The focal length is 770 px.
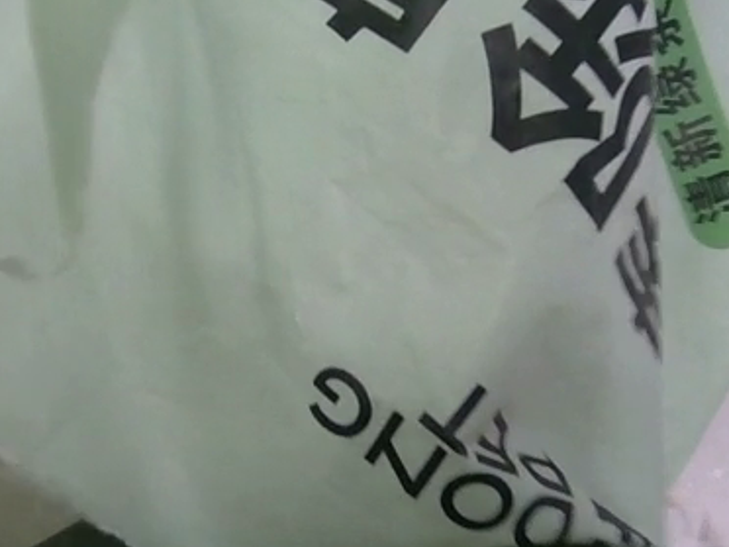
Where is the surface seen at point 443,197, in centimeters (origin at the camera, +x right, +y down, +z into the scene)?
(0.8, -0.7, 7.7)

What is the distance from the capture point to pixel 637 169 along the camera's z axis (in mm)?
85

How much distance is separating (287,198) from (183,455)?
0.03 metres

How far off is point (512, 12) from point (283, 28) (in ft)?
0.07

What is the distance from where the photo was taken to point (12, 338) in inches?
3.18

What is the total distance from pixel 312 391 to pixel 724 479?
0.20m

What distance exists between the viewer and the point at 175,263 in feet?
0.26

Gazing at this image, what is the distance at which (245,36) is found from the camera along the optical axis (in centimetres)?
7.7

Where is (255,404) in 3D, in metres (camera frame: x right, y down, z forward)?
(-0.011, 0.013, 0.077)

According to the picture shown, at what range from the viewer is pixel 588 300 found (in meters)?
0.08

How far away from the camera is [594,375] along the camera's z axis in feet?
0.27

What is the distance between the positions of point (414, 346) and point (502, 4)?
3.5 centimetres

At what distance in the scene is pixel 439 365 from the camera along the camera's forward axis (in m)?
0.08

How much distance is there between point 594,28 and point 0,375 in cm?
7.1

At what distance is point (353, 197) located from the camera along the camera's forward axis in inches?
3.00

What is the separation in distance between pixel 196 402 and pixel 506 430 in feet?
0.10

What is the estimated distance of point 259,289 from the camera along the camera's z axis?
0.08 meters

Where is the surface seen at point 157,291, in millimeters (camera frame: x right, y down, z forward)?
(-21, 2, 78)
